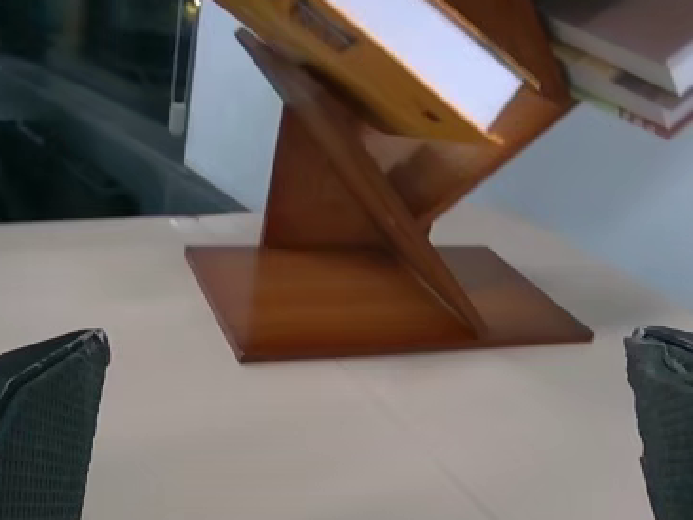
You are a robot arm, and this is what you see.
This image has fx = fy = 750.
nearer the camera, the point at 469,513 or the point at 604,90:
The point at 469,513
lens-to-point at 306,2 distance:
37.8cm
the point at 40,465 z distance from camera:
7.7cm
viewer distance to the point at 342,422:
45.4cm
the point at 363,391 depth:
49.0cm
